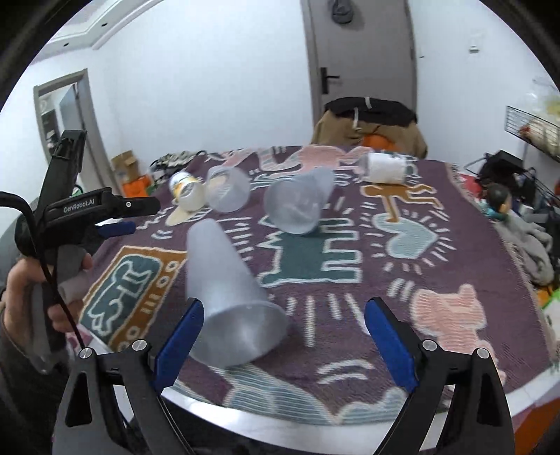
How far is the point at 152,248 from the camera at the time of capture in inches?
13.06

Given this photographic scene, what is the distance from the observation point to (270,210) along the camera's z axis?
319 millimetres

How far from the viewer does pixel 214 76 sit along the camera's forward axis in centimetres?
137.8

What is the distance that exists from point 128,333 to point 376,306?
278 mm

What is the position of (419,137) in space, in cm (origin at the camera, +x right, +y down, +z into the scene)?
(65.6, -50.0, 80.4)

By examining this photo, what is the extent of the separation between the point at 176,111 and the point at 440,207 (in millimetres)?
2189

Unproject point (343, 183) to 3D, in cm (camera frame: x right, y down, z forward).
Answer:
(12.9, -12.3, 43.8)

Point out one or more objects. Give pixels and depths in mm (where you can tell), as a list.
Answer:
- grey door [356, 66]: 1180 mm
- round desk [315, 428]
- patterned blanket [437, 245]: 265 mm
- brown jacket [368, 126]: 927 mm
- white-labelled jar [383, 168]: 391 mm
- toppled yellow-labelled can [185, 190]: 382 mm

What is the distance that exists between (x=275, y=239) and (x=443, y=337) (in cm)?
25.9

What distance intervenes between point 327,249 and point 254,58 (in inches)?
70.19

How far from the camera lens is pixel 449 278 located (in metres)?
0.214

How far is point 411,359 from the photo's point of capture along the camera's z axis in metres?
0.060

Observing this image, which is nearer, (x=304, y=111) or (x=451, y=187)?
(x=451, y=187)

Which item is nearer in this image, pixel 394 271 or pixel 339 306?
pixel 339 306

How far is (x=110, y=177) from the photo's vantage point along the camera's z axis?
1961mm

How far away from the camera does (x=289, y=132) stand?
165.8 cm

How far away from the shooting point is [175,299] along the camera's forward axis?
0.243 metres

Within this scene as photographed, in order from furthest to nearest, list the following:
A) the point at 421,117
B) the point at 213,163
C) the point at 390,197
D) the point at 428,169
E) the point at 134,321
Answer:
the point at 421,117 > the point at 213,163 > the point at 428,169 > the point at 390,197 > the point at 134,321
